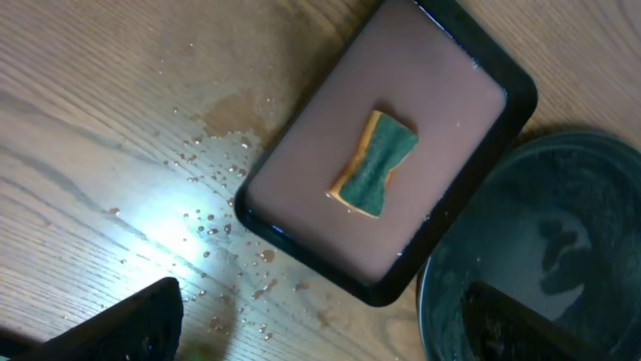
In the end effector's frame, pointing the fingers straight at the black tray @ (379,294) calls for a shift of 6 cm to the right and 19 cm down.
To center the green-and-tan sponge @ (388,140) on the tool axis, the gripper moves 6 cm to the right and 3 cm down.
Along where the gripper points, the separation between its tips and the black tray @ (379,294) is 19 cm.
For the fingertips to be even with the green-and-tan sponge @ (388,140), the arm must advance 22 cm.
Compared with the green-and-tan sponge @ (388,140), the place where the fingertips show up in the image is lower.
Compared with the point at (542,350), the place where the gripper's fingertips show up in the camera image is higher.
